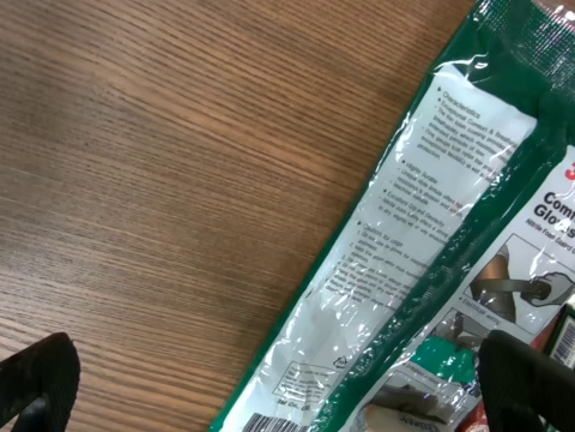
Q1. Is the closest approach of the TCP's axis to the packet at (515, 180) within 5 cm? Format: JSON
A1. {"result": false}

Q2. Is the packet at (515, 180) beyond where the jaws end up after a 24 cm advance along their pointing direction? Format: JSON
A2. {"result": false}

